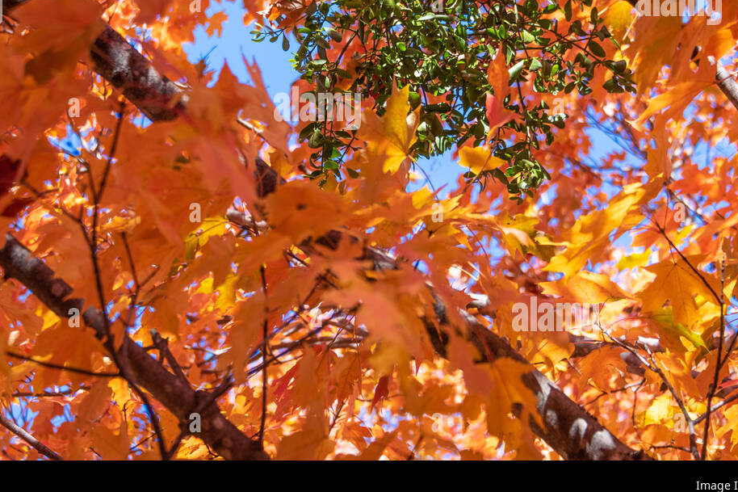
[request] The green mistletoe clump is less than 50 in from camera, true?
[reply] yes
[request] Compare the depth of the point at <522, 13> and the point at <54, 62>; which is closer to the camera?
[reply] Should be the point at <54, 62>.
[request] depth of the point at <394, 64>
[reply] That's 39.0 in.
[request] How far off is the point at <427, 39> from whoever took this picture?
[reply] 38.8 in, roughly.
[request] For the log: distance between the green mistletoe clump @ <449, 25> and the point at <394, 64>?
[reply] About 3.5 in, straight-line.
